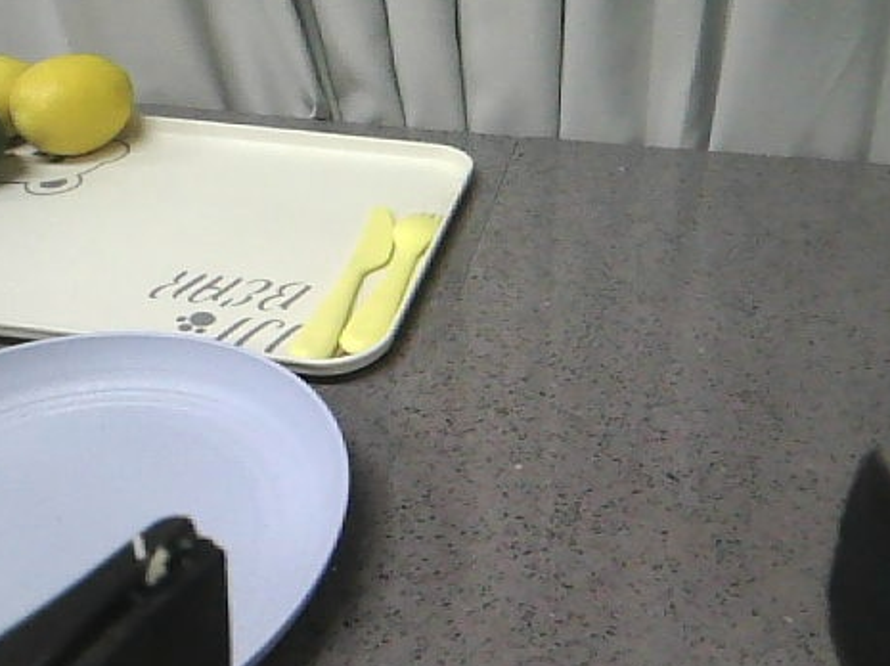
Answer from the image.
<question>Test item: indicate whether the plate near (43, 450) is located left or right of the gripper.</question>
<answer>left</answer>
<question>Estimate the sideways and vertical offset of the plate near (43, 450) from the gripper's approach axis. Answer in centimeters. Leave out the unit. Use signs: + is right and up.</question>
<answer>-20.7, -13.0</answer>
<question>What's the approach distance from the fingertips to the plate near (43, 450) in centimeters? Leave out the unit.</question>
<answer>27.1</answer>
